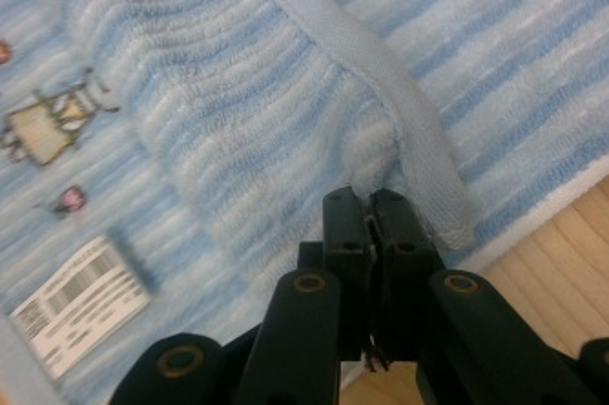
Depth of the towel from the viewer? Roughly is fine. -> approx. 13 cm
Tell me the width of the label in the real world. Roughly is fine. -> approx. 3 cm
I'd like the distance from the camera to the label. Roughly is fine. -> approx. 11 cm
